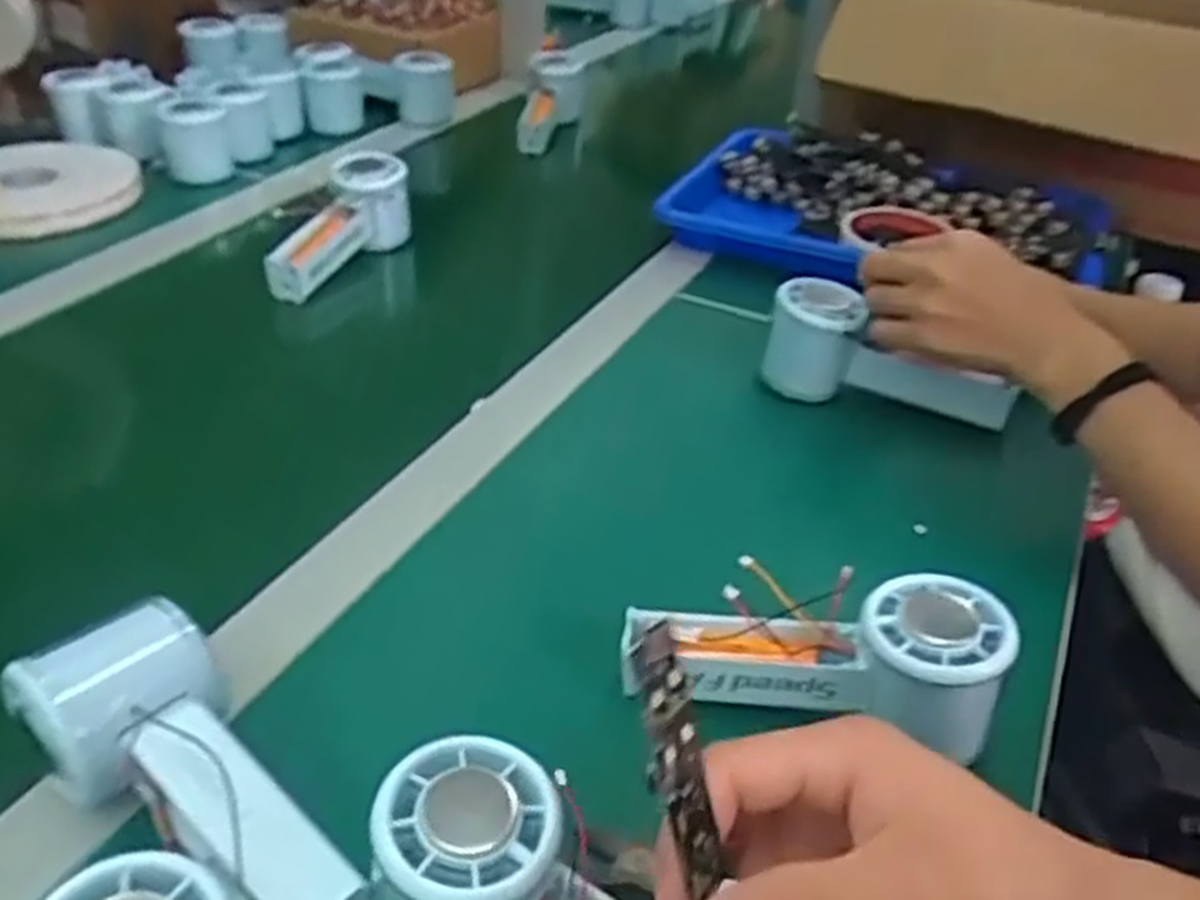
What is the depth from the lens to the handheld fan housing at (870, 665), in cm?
41.1
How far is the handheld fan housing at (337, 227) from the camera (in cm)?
75.5
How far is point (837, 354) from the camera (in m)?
0.608
